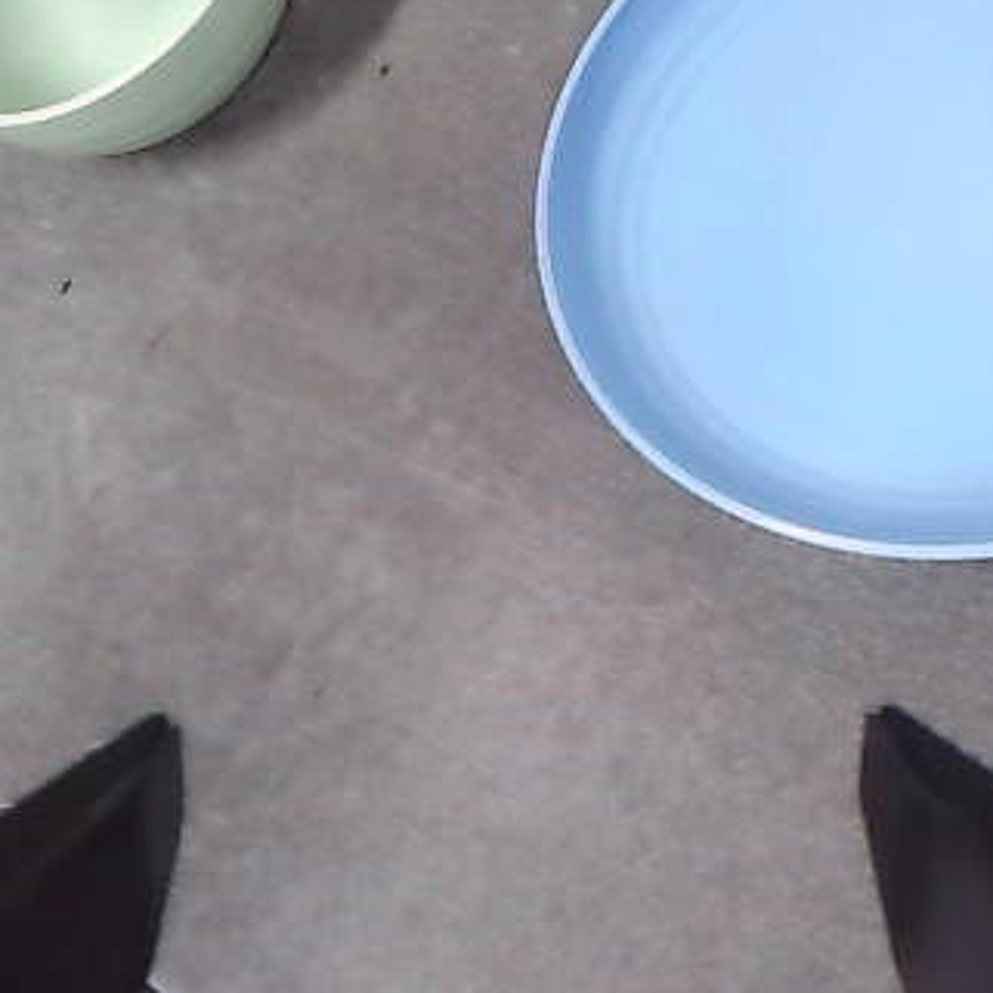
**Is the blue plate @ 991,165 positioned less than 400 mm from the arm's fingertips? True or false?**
True.

